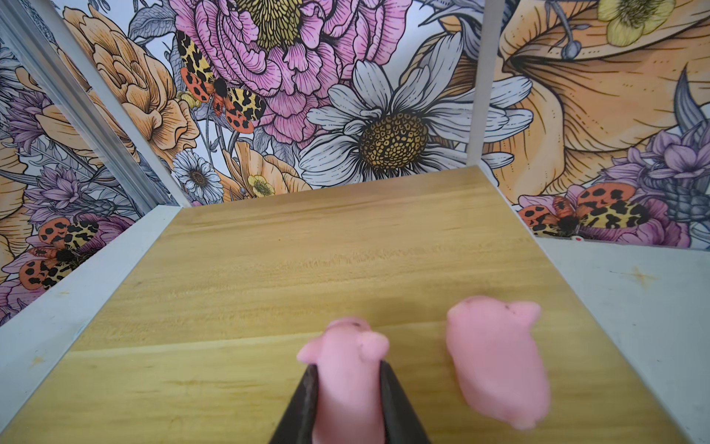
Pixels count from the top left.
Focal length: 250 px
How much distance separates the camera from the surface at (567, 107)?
Maybe 279mm.
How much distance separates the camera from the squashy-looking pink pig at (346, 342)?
Maybe 91mm.
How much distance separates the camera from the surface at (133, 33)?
Maybe 392mm.
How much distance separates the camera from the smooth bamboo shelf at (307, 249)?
Maybe 180mm.
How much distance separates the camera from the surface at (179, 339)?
Maybe 145mm.
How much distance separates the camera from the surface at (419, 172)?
Maybe 385mm.
